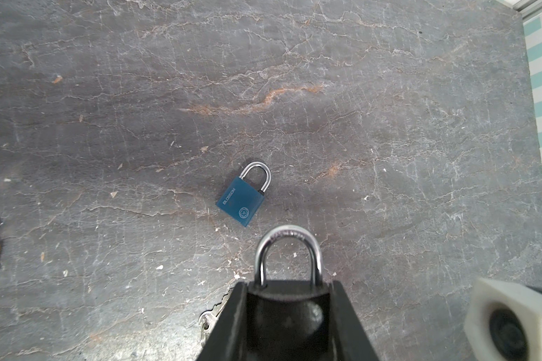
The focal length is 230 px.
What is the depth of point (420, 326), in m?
0.293
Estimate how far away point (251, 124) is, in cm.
26.8
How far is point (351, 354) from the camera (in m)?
0.062
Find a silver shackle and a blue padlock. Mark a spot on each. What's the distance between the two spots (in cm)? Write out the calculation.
Silver shackle: at (302, 235), depth: about 9.1 cm
Blue padlock: at (241, 200), depth: about 23.7 cm
Offset in the image plane: about 5.1 cm
Depth offset = 23.7 - 9.1 = 14.6 cm
Distance = sqrt(offset in the image plane^2 + depth offset^2) = sqrt(5.1^2 + 14.6^2) = 15.5 cm
